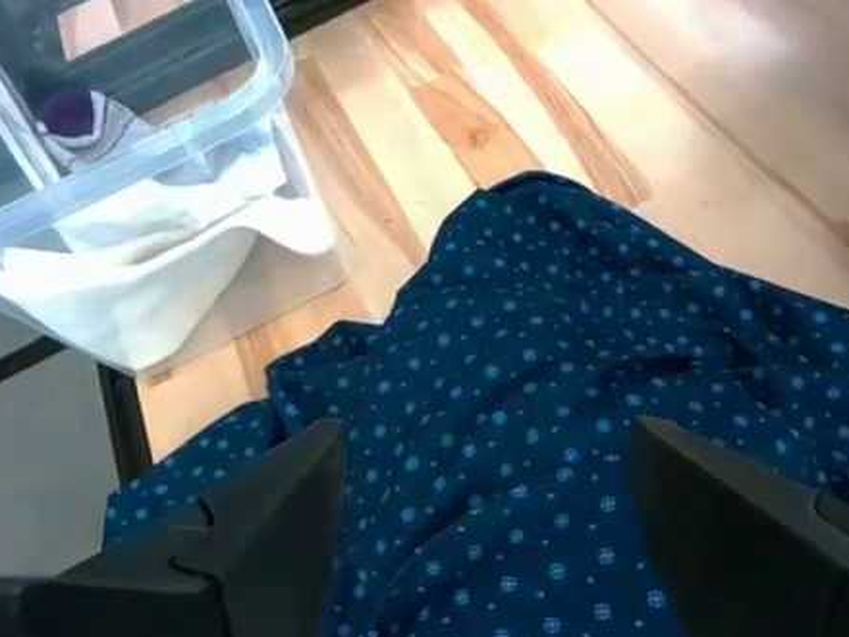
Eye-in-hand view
<question>how far left-right is the dotted shirt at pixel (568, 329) relative to the hand</question>
<answer>Right: 39 millimetres.</answer>
<question>What's the depth to the dotted shirt?</question>
<answer>251 millimetres.</answer>
